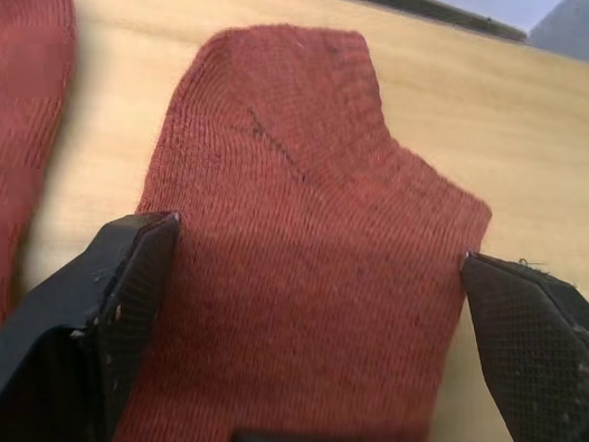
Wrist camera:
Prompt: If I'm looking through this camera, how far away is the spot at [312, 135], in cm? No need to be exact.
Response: 11 cm

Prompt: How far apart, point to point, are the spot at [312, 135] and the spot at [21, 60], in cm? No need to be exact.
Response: 7 cm

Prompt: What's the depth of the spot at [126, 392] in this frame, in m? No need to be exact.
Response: 0.07 m

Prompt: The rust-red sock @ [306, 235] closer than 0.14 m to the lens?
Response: Yes

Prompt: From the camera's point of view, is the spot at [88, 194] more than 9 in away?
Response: No

